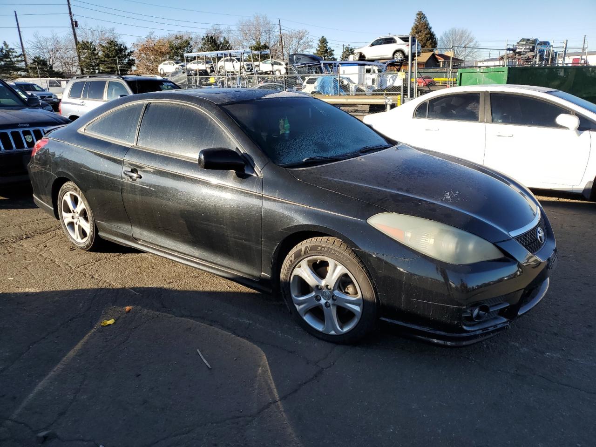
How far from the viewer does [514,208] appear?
3.21 meters

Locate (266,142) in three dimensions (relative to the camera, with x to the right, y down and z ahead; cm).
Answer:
(-23, -60, 351)

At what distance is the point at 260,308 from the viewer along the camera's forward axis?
3645 millimetres

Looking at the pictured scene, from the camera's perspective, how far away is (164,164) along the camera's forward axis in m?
3.78

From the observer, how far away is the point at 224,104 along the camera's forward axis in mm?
3740

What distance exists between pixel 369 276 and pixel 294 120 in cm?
164

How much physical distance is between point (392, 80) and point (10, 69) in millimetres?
43109

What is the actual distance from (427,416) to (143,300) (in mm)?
2397

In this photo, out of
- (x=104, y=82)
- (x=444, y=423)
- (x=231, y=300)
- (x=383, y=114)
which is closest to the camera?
(x=444, y=423)

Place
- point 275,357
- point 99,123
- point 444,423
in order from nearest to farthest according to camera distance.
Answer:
point 444,423 < point 275,357 < point 99,123

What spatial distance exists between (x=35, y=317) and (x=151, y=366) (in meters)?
1.25

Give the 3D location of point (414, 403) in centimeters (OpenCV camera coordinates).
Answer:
(63, 98, 255)

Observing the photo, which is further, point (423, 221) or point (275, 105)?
point (275, 105)

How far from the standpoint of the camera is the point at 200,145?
3.66 m

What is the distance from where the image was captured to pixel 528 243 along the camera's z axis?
296 centimetres

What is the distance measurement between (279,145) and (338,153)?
20.0 inches

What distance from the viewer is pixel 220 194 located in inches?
136

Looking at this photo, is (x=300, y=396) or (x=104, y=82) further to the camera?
(x=104, y=82)

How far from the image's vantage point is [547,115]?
6195 millimetres

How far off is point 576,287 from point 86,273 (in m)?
4.26

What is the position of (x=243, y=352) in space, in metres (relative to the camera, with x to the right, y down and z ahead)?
(-0.36, 0.84, 3.06)

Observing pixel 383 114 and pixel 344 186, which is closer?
pixel 344 186

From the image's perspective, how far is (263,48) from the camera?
66000mm
